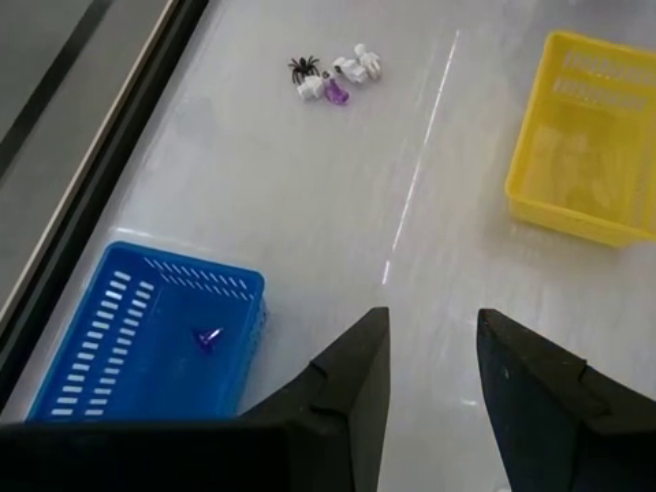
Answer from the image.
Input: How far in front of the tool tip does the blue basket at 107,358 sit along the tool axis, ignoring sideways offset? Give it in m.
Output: 0.163m
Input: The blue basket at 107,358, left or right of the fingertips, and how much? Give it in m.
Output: left: 0.210m
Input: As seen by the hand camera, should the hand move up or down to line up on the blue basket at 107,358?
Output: down
